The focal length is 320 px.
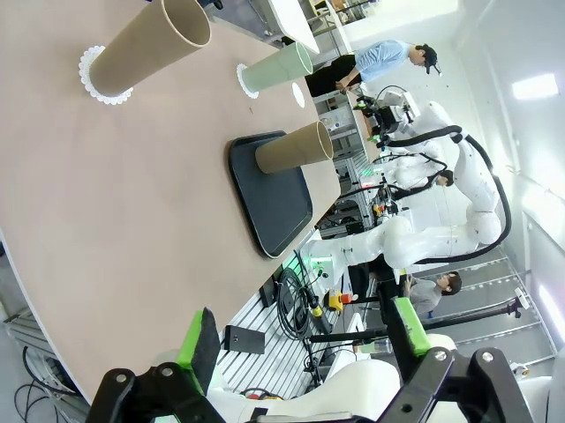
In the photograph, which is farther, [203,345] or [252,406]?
[252,406]

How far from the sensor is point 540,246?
3117mm

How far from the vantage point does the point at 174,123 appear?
0.486 m

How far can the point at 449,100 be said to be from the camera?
4.416 m

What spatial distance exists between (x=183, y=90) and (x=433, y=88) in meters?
5.025

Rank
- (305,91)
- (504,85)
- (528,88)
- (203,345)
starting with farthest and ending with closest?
(504,85) > (528,88) > (305,91) > (203,345)

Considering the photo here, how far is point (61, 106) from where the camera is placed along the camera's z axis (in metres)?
0.299

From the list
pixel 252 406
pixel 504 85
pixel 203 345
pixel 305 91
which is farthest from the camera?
pixel 504 85

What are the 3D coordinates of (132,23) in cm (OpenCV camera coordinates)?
(-17.3, -21.7, 28.6)

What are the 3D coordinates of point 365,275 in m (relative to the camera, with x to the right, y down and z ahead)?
(0.675, 0.519, 2.588)

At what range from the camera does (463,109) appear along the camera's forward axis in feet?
14.300

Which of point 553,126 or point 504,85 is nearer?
point 553,126

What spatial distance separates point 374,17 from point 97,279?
14.046ft

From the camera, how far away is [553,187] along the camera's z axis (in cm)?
242.1

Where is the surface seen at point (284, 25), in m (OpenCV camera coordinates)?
(-0.001, -0.808, 1.204)

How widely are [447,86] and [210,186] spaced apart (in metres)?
5.072

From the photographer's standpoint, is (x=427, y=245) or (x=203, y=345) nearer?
(x=203, y=345)

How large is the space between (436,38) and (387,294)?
3668 millimetres

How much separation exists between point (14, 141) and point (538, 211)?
4226 millimetres

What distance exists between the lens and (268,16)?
47.14 inches

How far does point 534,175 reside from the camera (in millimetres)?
2838

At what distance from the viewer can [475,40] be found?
3.107m

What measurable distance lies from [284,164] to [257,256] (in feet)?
0.686
